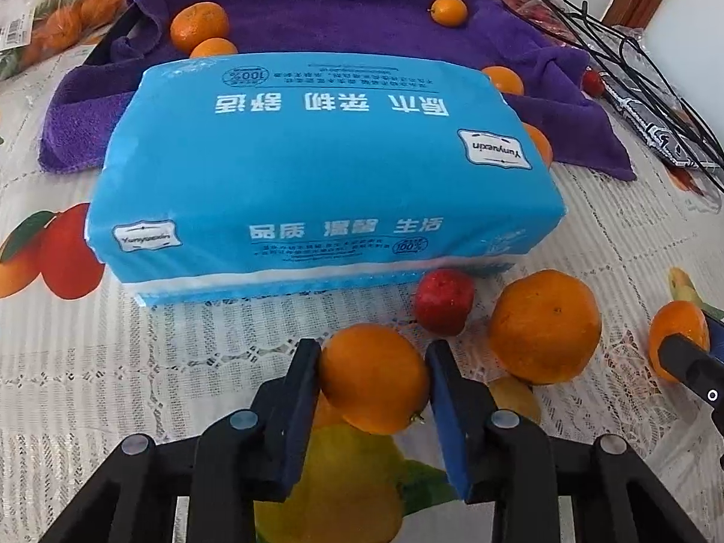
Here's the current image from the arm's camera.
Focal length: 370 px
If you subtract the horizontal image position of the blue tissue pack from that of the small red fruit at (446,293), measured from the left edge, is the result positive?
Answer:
Yes.
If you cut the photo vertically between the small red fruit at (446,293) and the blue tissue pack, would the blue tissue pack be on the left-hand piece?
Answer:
Yes.
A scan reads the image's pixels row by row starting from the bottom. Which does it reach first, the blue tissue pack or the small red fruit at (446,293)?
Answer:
The small red fruit.
